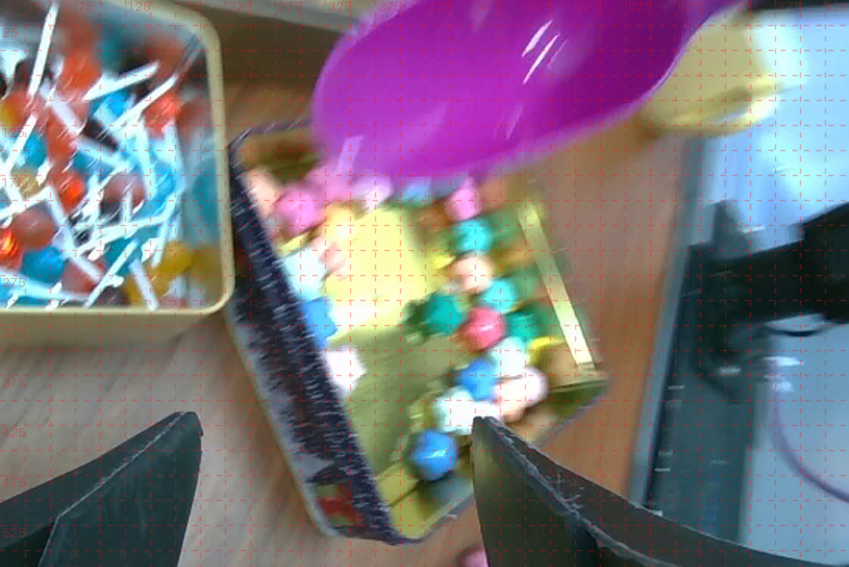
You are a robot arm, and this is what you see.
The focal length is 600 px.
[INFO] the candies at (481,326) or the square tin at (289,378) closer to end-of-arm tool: the square tin
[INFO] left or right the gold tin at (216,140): left
